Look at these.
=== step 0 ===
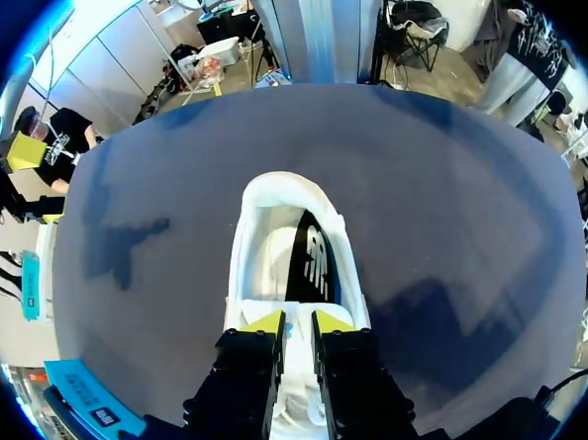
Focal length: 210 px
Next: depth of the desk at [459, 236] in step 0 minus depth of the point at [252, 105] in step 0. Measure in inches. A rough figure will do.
-4 inches
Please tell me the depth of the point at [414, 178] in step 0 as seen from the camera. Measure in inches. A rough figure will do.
9 inches
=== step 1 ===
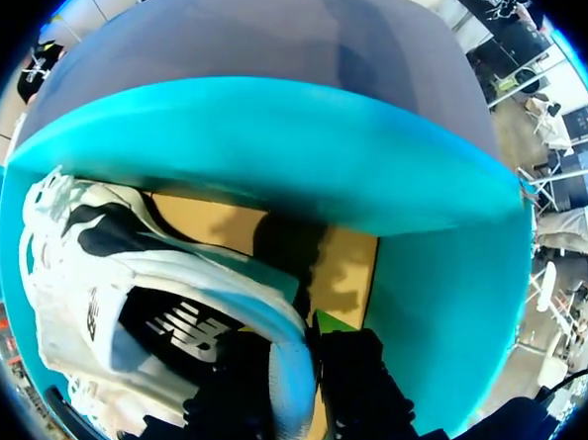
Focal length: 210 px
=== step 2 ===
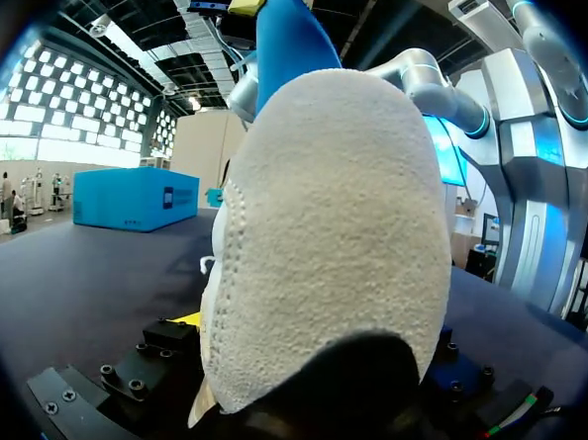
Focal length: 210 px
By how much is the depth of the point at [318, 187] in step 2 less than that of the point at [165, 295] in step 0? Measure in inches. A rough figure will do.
7 inches
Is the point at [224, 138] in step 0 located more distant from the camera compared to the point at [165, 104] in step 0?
no
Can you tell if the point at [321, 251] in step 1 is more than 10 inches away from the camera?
no
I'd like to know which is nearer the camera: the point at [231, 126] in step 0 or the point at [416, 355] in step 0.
the point at [416, 355] in step 0
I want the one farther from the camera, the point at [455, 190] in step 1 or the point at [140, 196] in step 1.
the point at [140, 196] in step 1
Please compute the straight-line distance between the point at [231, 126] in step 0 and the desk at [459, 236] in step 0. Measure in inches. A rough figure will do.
14 inches
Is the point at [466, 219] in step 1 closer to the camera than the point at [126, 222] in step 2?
yes
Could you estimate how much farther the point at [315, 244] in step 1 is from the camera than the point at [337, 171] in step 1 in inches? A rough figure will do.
4 inches
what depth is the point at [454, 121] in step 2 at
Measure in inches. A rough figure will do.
16 inches
